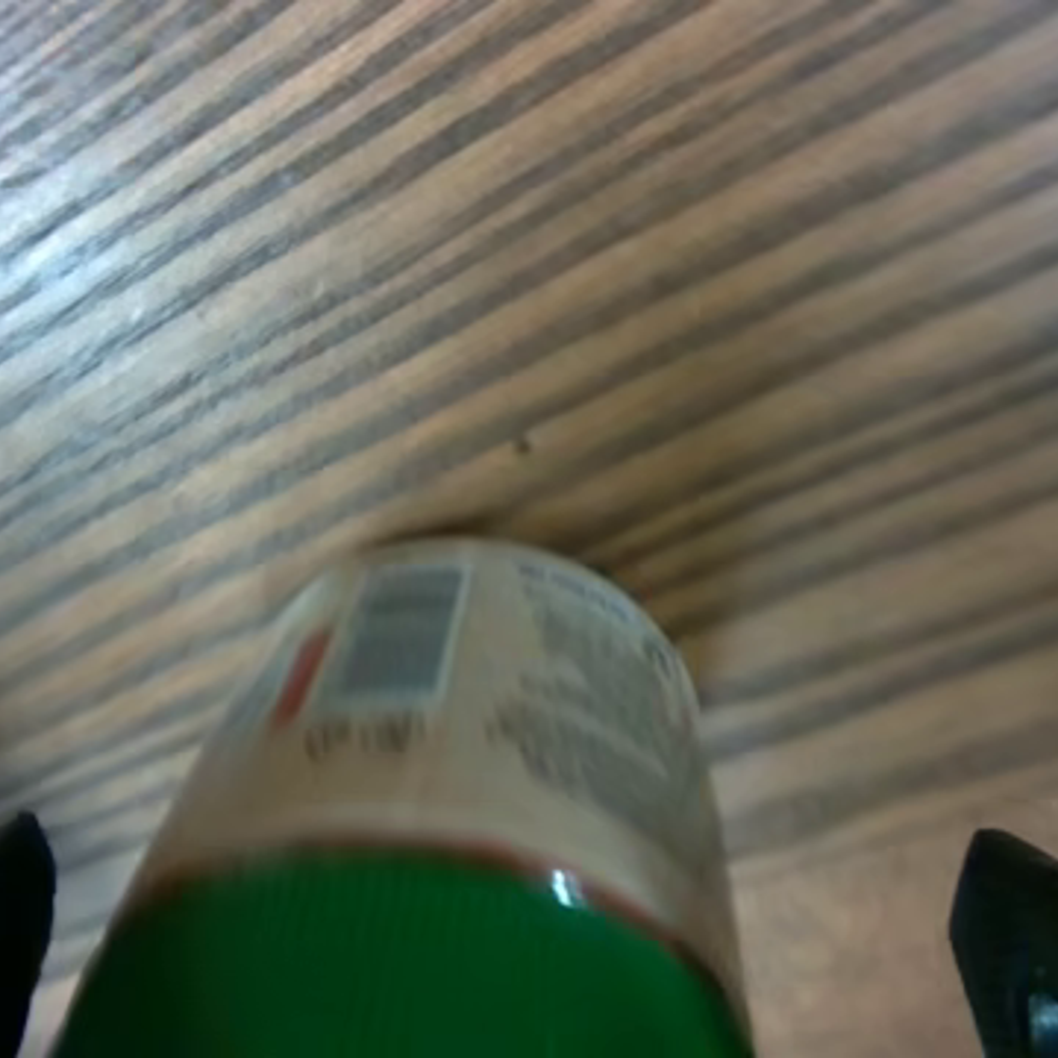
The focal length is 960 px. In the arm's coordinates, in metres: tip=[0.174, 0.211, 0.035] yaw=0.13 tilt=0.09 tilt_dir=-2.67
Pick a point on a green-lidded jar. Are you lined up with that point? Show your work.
Green-lidded jar: at (430, 883)
Spot straight below the gripper: (532, 613)
Gap right in the picture ≈ -0.004 m
Gap up in the picture ≈ 0.016 m, ignoring height (the point only appears below the landing spot because of the viewpoint)
Picture right, in the arm's axes = (cos(yaw), sin(yaw)) = (cos(0.13), sin(0.13)) = (0.992, 0.130)
Picture up, in the arm's axes = (-sin(yaw), cos(yaw)) = (-0.130, 0.992)
Move = gap right * picture right + gap up * picture up = -0.004 * (0.992, 0.130) + 0.016 * (-0.130, 0.992) = (-0.006, 0.015) m
Target = tip + move = (0.174, 0.211) + (-0.006, 0.015) = (0.168, 0.226) m
Length of the move = sqrt((-0.006)^2 + 0.015^2) = 0.016 m
Lined up (within 0.02 m)? 0.016 < 0.02, so yes
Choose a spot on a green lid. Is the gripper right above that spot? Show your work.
Green lid: at (365, 953)
Spot straight below the gripper: (532, 613)
Gap right in the picture ≈ -0.008 m
Gap up in the picture ≈ 0.014 m, ignoring height (the point only appears below the landing spot because of the viewpoint)
Picture right, in the arm's axes = (cos(yaw), sin(yaw)) = (cos(0.13), sin(0.13)) = (0.992, 0.130)
Picture up, in the arm's axes = (-sin(yaw), cos(yaw)) = (-0.130, 0.992)
Move = gap right * picture right + gap up * picture up = -0.008 * (0.992, 0.130) + 0.014 * (-0.130, 0.992) = (-0.010, 0.013) m
Target = tip + move = (0.174, 0.211) + (-0.010, 0.013) = (0.164, 0.224) m
Length of the move = sqrt((-0.010)^2 + 0.013^2) = 0.016 m
Lined up (within 0.02 m)? 0.016 < 0.02, so yes
